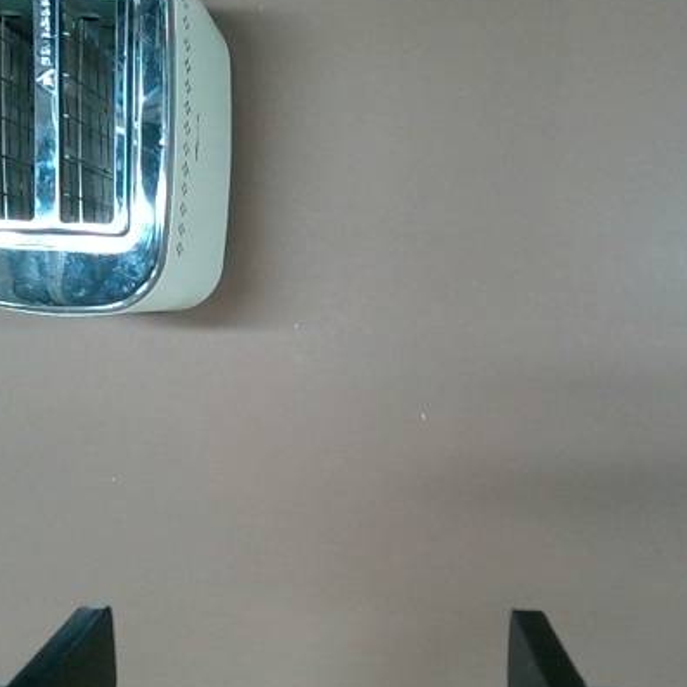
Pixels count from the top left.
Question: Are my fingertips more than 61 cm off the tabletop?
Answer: no

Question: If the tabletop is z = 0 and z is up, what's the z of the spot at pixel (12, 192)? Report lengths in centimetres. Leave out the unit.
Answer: 14.8

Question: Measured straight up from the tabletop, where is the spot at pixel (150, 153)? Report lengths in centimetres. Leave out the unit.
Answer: 17.5

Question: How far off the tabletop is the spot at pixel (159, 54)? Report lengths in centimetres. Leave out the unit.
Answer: 17.5

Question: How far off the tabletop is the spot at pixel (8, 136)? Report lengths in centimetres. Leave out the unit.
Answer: 14.6

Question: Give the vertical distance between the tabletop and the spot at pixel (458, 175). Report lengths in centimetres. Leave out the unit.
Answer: 0.0

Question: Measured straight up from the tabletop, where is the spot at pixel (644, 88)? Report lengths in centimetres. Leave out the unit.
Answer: 0.0

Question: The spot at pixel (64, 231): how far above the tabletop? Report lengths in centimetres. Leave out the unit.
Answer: 17.4

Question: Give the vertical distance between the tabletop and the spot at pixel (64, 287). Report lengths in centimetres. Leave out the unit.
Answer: 17.5

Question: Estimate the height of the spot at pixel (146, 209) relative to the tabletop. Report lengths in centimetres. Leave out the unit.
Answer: 17.5

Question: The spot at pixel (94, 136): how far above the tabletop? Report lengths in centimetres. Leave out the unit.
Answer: 13.3

